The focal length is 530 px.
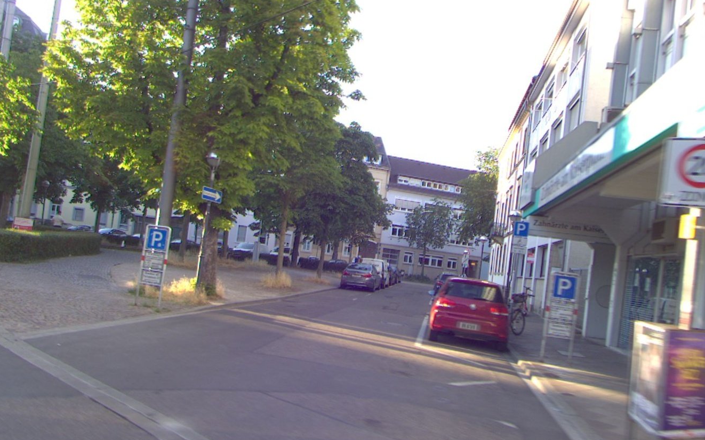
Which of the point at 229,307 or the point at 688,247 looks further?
the point at 229,307

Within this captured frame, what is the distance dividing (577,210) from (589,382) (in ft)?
22.2

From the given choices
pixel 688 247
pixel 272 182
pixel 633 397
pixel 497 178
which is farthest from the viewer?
pixel 497 178

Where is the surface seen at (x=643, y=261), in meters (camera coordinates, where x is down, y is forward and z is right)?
(1.06, 13.72, 7.66)

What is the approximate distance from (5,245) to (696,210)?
1793 centimetres

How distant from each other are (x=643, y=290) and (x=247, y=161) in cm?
1140

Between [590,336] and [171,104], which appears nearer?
[171,104]

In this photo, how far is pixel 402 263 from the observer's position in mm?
69366

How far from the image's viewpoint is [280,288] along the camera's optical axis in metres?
21.5

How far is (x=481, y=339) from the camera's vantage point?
1098 centimetres

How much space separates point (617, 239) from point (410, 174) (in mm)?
59288

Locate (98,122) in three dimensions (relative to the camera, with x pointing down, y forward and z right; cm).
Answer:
(-272, 1556, -736)

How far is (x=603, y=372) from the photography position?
9.55 meters

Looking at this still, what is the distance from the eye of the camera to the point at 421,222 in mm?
63467

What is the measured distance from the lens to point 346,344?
31.6ft

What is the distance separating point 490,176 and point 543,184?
4286 centimetres

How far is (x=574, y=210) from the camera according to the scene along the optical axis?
14.2 metres

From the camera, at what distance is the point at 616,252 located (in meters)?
16.0

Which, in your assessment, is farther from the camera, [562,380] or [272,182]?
[272,182]

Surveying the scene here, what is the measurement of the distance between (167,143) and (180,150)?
86 centimetres

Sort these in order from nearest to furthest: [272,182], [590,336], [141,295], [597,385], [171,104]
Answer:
[597,385]
[141,295]
[171,104]
[590,336]
[272,182]

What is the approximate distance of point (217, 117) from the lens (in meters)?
13.3

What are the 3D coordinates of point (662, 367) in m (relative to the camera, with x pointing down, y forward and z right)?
(1.17, 4.24, 2.55)
